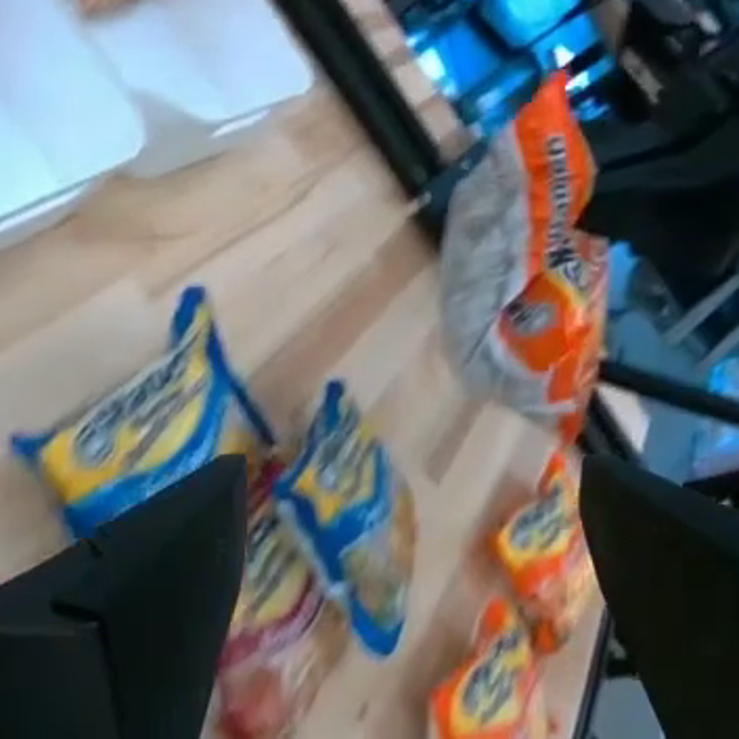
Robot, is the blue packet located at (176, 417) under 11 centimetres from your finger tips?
Nope
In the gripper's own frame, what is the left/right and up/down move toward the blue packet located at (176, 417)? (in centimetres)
left: 10.0, down: 8.4
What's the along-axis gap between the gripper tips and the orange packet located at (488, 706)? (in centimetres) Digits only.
25.4
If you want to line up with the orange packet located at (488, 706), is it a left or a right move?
right
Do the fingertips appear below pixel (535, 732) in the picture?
Nope
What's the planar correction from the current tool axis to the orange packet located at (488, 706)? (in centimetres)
right: 8.0, down: 31.4
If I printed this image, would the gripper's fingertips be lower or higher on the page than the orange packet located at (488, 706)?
Higher
